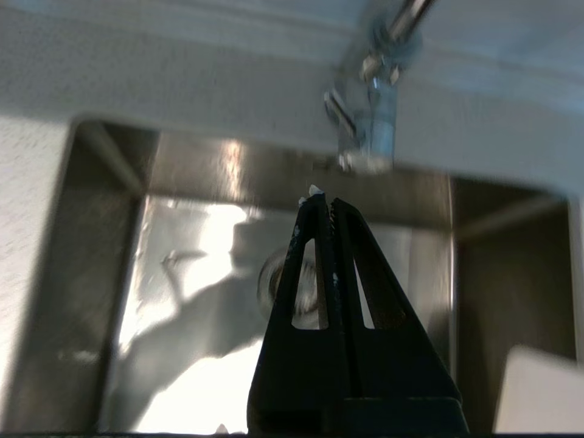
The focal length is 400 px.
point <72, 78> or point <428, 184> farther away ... Point <428, 184>
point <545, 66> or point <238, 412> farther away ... Point <238, 412>
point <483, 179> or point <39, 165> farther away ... Point <483, 179>
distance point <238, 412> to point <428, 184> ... 16 inches
